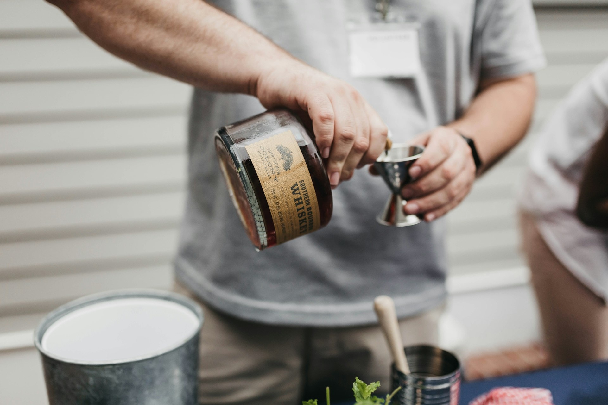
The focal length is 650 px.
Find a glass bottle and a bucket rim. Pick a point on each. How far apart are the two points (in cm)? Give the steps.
Glass bottle: pixel (275, 177), depth: about 62.7 cm
Bucket rim: pixel (113, 297), depth: about 69.1 cm
Offset across the image: about 21.4 cm
Depth offset = 69.1 - 62.7 = 6.4 cm
Straight-line distance = sqrt(offset across the image^2 + depth offset^2) = sqrt(21.4^2 + 6.4^2) = 22.3 cm
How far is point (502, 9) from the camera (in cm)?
92.5
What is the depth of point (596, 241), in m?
1.199
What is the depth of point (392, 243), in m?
0.937
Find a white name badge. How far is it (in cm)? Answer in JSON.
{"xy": [384, 52], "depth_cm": 87.6}
